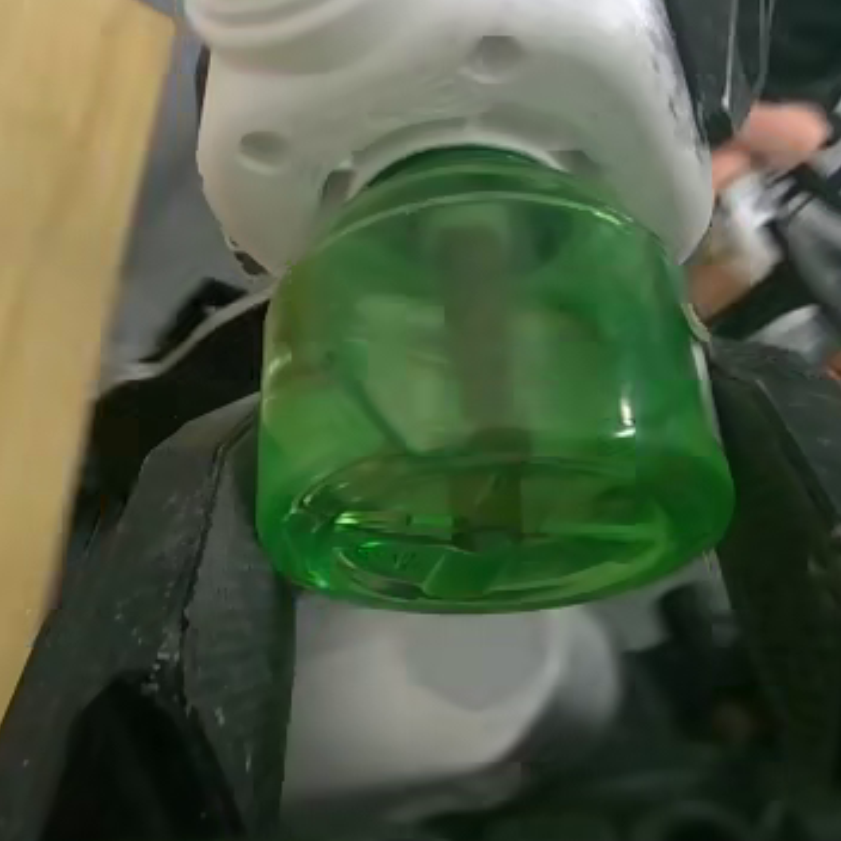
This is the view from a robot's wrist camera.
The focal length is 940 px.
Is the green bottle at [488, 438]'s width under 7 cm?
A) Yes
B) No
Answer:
A)
